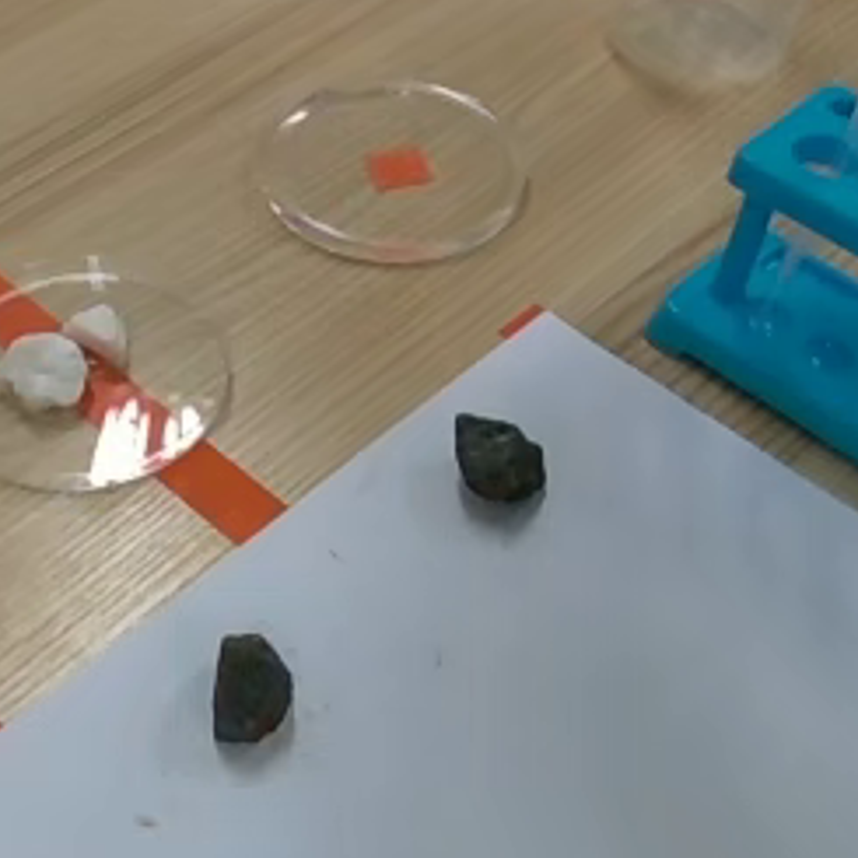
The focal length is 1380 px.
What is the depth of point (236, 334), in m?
0.43
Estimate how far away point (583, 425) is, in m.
0.41
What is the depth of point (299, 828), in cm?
33.1
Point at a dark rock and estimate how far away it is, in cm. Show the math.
Pixel: (253, 698)
Opposite edges: (253, 635), (253, 740)
Span in the image = 740 - 635 = 105 px
Real span ~ 2.6 cm
Distance = focal length * real span / span in the image = 1380 * 2.6 / 105 = 34.2 cm
